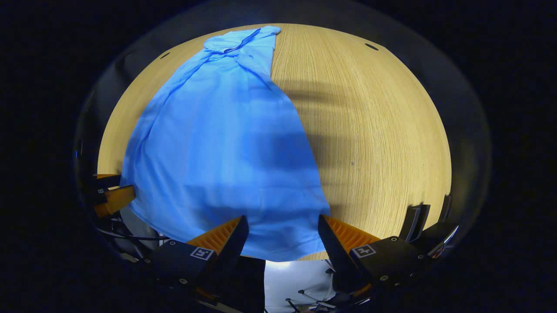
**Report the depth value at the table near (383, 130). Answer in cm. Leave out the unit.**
14.9

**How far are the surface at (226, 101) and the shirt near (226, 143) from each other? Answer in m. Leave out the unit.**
0.064

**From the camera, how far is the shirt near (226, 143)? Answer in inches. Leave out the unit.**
5.5

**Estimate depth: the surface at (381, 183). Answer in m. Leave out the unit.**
0.135

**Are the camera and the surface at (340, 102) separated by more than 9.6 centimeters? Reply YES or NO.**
YES

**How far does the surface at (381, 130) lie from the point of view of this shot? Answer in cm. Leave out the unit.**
14.9

